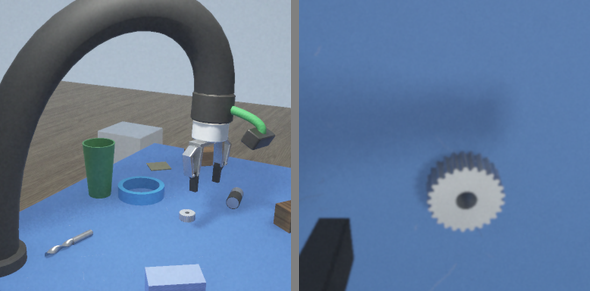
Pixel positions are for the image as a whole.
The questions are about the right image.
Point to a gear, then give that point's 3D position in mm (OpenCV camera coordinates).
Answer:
(460, 179), at (6, 13, 179)

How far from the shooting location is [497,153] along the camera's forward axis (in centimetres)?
18.9

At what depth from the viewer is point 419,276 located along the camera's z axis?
8.60 inches

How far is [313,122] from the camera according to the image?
6.99 inches

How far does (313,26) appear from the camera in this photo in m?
0.160

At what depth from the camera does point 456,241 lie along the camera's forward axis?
21.0 centimetres
